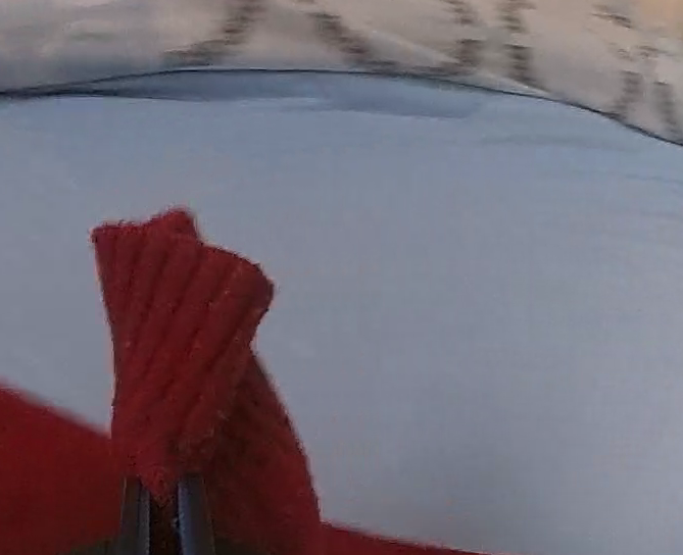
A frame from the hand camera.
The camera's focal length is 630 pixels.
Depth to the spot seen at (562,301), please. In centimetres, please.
37.9 centimetres

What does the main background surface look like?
Smooth, pale bluish-grey surface

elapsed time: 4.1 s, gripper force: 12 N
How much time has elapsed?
4.1 s

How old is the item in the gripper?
Can't tell from a photo

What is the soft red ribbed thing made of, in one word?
Fabric

